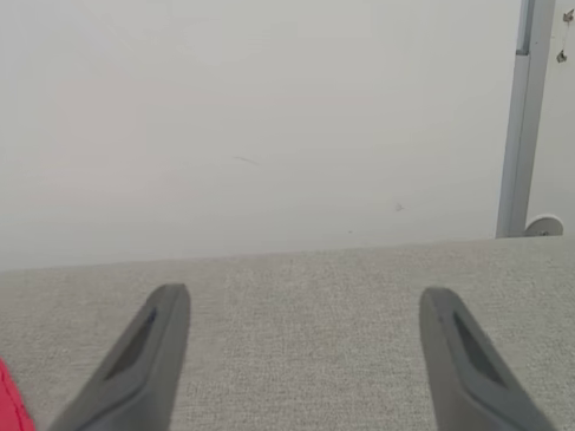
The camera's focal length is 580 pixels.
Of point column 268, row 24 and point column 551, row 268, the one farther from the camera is point column 268, row 24.
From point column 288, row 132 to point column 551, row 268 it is 26.4 centimeters.
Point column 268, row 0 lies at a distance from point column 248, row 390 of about 33.8 centimeters.
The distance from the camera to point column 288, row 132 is 55.2 centimeters.
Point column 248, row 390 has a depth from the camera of 29.6 centimeters.
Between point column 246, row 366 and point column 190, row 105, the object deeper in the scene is point column 190, row 105.
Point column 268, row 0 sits 49.7 centimeters from the camera.
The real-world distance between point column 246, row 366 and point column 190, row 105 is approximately 29.4 centimeters.
